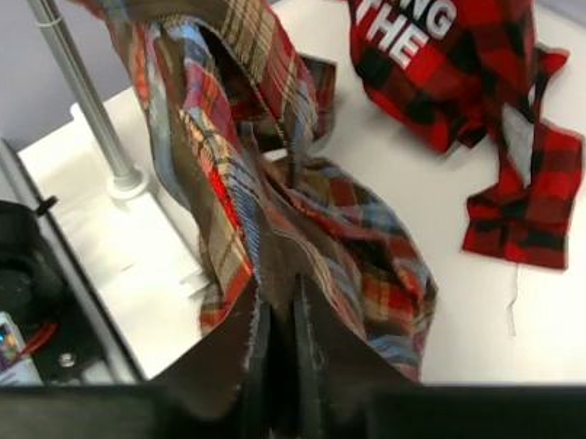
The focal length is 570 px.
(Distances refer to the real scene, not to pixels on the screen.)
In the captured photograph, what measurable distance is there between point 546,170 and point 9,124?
28.08 inches

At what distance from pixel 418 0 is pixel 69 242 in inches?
19.02

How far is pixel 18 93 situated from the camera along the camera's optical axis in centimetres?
79.0

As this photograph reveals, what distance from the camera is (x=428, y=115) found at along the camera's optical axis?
604mm

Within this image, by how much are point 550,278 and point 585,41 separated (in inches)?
14.60

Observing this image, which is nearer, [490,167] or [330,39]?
[490,167]

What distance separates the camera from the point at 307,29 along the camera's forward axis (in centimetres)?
84.5

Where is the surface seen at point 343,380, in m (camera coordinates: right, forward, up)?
(0.007, 0.080, -0.022)

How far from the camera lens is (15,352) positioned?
2.003 ft

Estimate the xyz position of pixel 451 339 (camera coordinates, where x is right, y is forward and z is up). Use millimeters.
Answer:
(152, 548, -115)

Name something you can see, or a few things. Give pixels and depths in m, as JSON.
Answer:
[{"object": "rack pole", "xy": [58, 32], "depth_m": 0.514}]

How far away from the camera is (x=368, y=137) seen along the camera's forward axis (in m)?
0.706

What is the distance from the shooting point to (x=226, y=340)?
97mm

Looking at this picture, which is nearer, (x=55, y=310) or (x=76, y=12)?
(x=55, y=310)

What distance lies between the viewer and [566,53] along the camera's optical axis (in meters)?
0.722

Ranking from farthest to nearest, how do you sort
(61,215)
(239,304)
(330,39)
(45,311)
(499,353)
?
(330,39), (61,215), (45,311), (499,353), (239,304)

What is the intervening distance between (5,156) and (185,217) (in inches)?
12.40

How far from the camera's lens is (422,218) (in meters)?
0.628
